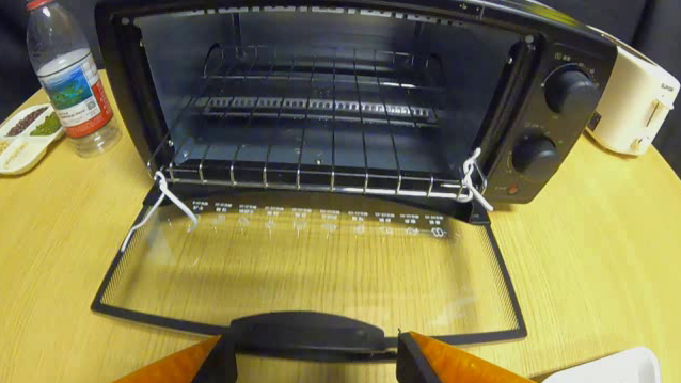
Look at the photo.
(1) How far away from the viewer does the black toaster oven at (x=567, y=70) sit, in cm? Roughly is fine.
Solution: 17 cm
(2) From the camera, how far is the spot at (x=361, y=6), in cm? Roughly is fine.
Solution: 15 cm
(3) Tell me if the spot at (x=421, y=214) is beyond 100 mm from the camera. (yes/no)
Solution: yes
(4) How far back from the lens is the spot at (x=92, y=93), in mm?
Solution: 261 mm
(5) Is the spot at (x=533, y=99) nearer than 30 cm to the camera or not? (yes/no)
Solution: yes
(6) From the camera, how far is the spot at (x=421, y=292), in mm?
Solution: 227 mm
